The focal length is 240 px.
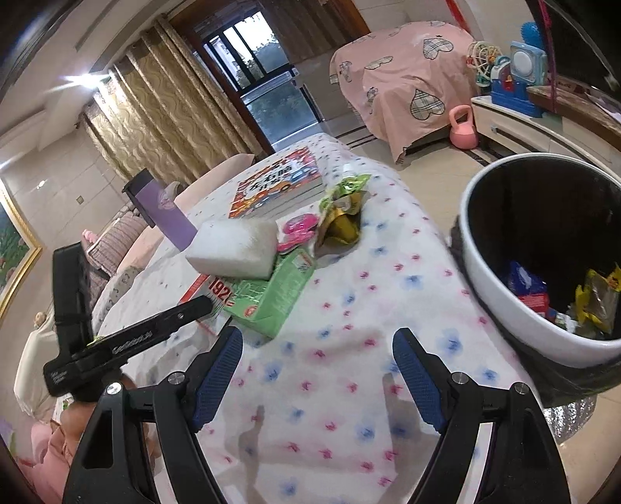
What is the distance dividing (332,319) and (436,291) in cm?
8.0

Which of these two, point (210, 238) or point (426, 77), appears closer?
point (210, 238)

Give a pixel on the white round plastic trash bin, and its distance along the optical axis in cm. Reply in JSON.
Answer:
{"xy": [500, 291], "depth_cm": 10.0}

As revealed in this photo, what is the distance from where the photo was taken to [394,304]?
0.161 meters

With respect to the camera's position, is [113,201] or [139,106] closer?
[139,106]

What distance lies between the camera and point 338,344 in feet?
0.536

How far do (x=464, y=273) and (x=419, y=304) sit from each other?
42mm

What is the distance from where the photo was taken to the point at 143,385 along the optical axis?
229 mm

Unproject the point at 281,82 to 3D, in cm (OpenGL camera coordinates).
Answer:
(-48.8, 266.3, -268.5)

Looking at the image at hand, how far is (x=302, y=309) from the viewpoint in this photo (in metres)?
0.203

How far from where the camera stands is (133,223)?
1.914m

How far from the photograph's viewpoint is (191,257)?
198 millimetres

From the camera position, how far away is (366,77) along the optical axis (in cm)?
112.6

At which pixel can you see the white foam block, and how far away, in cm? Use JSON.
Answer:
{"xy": [232, 248], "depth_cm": 18.9}

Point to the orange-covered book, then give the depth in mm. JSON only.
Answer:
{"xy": [278, 186], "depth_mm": 351}

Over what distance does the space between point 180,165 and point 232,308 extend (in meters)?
2.477

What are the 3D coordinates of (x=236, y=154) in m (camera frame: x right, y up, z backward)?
(-0.741, 1.061, -2.001)

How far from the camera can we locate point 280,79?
2654 mm

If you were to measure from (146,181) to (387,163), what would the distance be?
1.308m

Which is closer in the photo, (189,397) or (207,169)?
(189,397)
